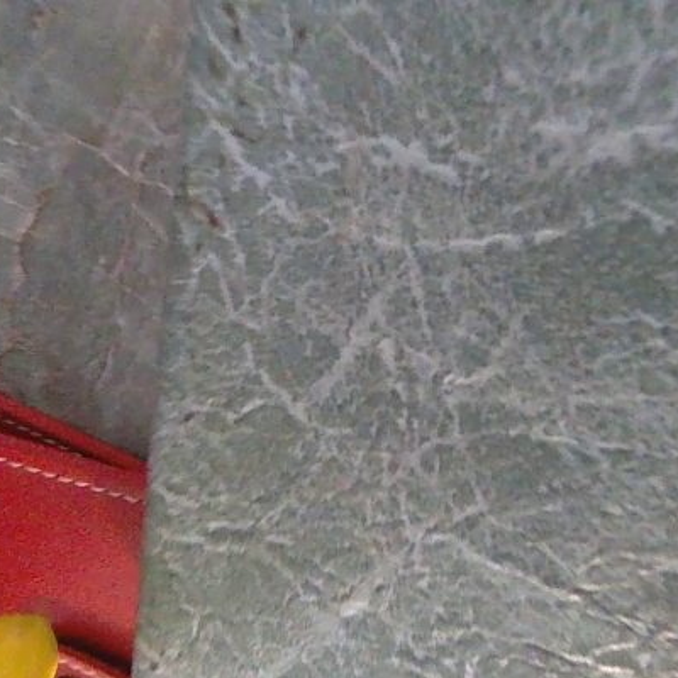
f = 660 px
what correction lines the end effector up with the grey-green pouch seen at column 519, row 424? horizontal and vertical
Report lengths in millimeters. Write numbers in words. eleven millimetres right / forty-six millimetres up
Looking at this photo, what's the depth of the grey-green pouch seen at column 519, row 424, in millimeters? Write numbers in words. fifty-seven millimetres
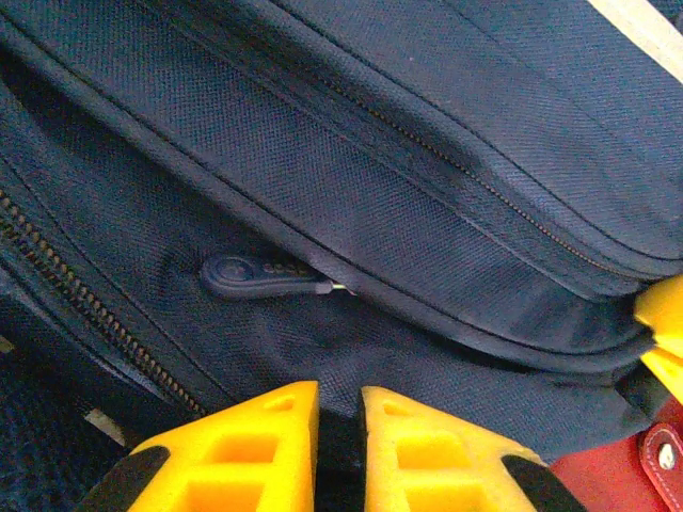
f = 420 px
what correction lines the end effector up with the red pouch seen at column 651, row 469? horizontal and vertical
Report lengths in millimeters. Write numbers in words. one hundred twenty millimetres right / seventy-two millimetres down
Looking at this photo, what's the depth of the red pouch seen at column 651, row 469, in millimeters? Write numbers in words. one hundred sixty-one millimetres
